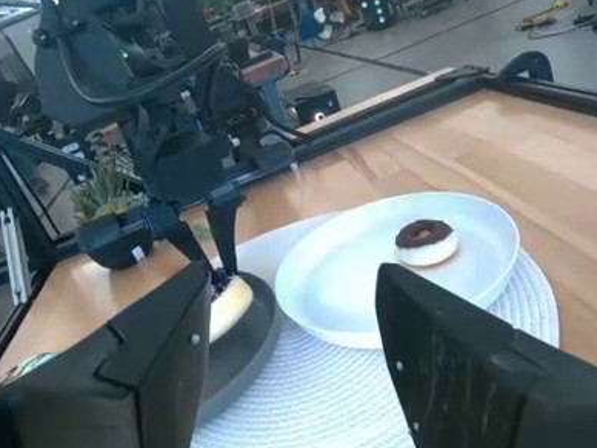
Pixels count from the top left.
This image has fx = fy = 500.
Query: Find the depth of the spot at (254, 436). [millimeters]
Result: Its depth is about 322 mm.
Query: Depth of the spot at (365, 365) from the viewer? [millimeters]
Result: Roughly 347 mm.
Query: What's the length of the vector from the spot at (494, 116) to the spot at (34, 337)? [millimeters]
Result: I'd say 628 mm.
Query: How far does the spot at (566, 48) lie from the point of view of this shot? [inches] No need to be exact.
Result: Somewhere near 131 in.
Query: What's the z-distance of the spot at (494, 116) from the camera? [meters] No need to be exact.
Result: Its depth is about 0.66 m.
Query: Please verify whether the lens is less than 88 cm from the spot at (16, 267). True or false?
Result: True.
